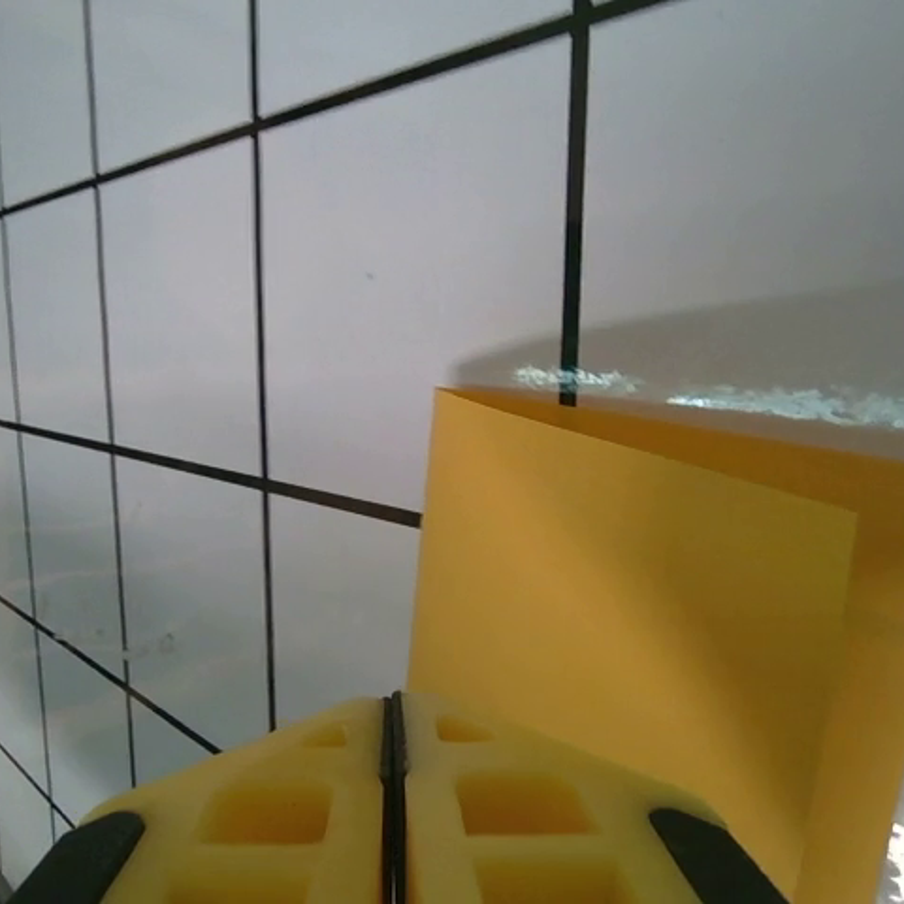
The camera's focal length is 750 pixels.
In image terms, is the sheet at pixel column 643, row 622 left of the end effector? No.
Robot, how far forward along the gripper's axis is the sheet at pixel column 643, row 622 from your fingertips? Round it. 0.04 m.
